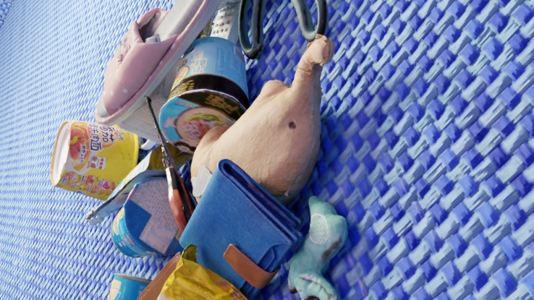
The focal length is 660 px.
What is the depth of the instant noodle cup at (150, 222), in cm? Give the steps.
Endpoints: (147, 179), (147, 256)
True size ≈ 9.9 cm
Size in pixels = 256 - 179 = 77 px
Distance from the camera = focal length × true size / size in pixels = 660 × 9.9 / 77 = 84.9 cm
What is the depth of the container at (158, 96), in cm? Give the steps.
Endpoints: (181, 57), (118, 126)
True size ≈ 13.2 cm
Size in pixels = √((181 - 118)² + (126 - 57)²) = 93 px
Distance from the camera = focal length × true size / size in pixels = 660 × 13.2 / 93 = 93.7 cm
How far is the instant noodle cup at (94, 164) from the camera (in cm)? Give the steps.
Endpoints: (54, 143), (135, 165)
True size ≈ 13.5 cm
Size in pixels = √((135 - 54)² + (165 - 143)²) = 84 px
Distance from the camera = focal length × true size / size in pixels = 660 × 13.5 / 84 = 106.1 cm
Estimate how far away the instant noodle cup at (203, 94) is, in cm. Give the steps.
Endpoints: (231, 41), (184, 151)
True size ≈ 14.5 cm
Size in pixels = √((231 - 184)² + (151 - 41)²) = 120 px
Distance from the camera = focal length × true size / size in pixels = 660 × 14.5 / 120 = 79.8 cm
